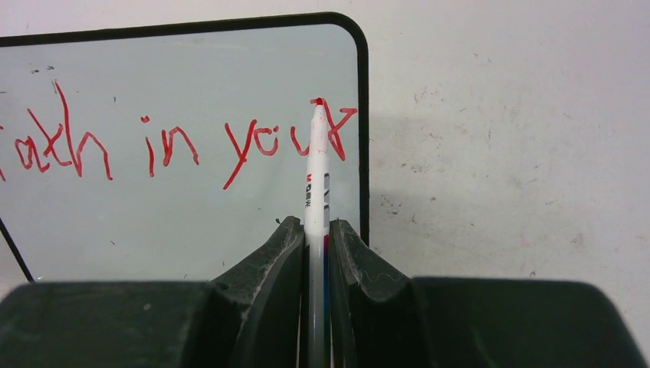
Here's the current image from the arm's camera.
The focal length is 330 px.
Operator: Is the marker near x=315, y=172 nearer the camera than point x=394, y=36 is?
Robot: Yes
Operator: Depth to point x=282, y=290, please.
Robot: 7.4 cm
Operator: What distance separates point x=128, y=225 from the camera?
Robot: 25.0 cm
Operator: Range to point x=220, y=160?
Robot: 21.8 cm
